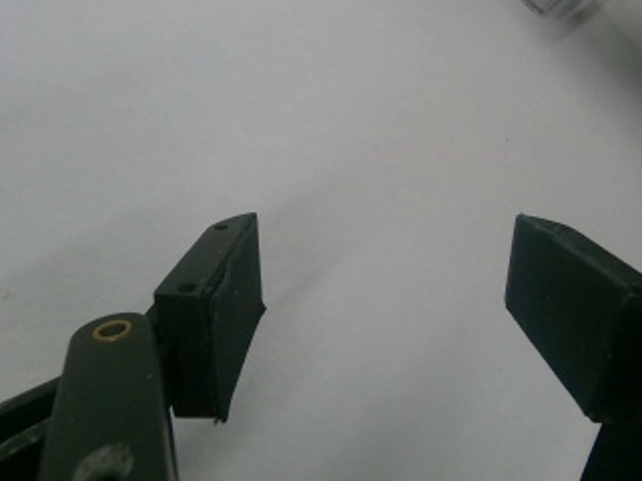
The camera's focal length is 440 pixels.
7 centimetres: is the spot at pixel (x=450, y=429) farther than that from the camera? Yes.
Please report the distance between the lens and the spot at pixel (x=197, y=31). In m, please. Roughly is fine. Roughly 0.19 metres.
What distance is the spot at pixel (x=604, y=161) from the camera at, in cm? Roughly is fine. Looks like 26 centimetres.
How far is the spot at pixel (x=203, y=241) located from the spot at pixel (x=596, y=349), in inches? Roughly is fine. They're about 3 inches apart.
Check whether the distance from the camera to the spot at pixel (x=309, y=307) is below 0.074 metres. No.
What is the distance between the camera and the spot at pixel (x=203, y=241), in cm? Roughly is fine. Maybe 9 centimetres.
